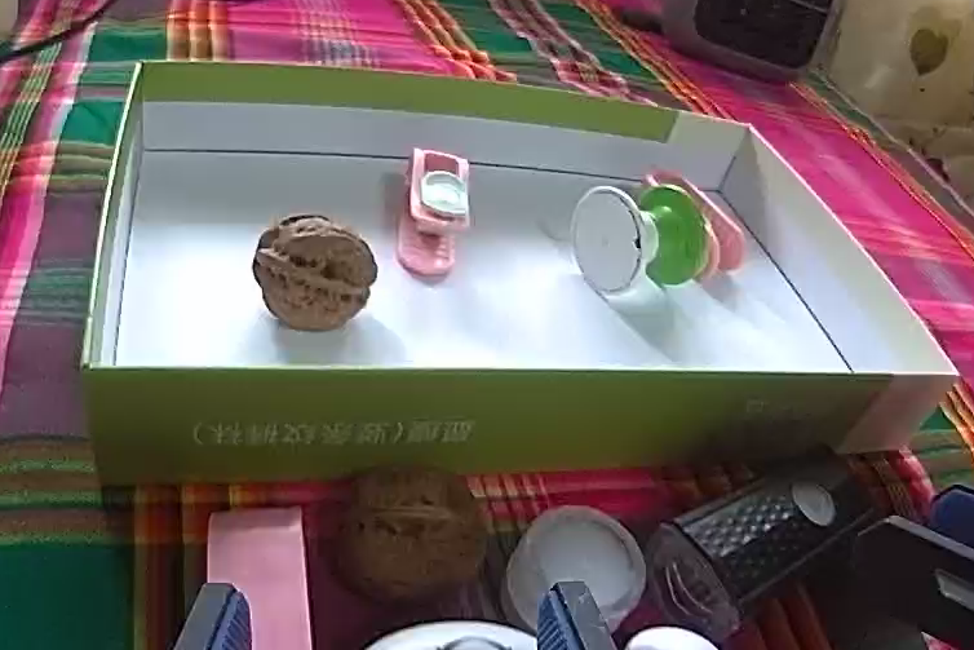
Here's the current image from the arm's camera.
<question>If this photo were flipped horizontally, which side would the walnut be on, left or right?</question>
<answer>Right.</answer>
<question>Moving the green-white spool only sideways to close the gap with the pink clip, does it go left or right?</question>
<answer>Left.</answer>
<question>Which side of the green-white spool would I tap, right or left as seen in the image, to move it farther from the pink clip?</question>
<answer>Left.</answer>
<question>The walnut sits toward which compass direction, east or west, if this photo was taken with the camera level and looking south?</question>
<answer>East.</answer>
